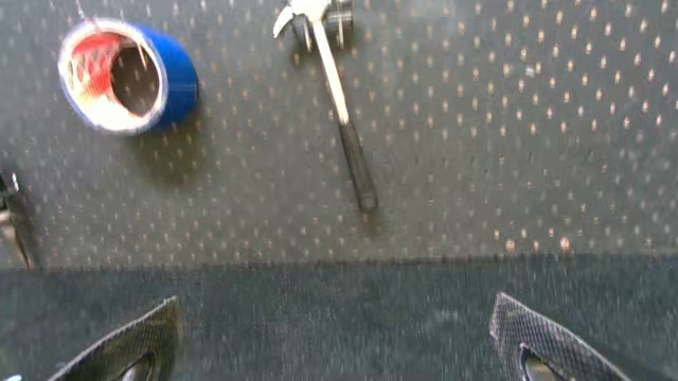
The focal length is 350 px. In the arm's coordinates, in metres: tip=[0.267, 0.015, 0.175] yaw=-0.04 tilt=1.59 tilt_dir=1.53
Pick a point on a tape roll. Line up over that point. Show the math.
Tape roll: at (126, 73)
Going straight down, the gripper lands: below the image
Error right in the image ~ -0.198 m
Error up in the image ~ 0.258 m
Image right, in the arm's axes = (cos(yaw), sin(yaw)) = (cos(-0.04), sin(-0.04)) = (0.999, -0.040)
Image up, in the arm's axes = (-sin(yaw), cos(yaw)) = (0.040, 0.999)
Move = error right * image right + error up * image up = -0.198 * (0.999, -0.040) + 0.258 * (0.040, 0.999) = (-0.187, 0.266) m
Target = tip + move = (0.267, 0.015) + (-0.187, 0.266) = (0.080, 0.281) m
Distance to move = sqrt((-0.187)**2 + 0.266**2) = 0.325 m
Lined up before the move (within 0.02 m)? 0.325 >= 0.02, so no
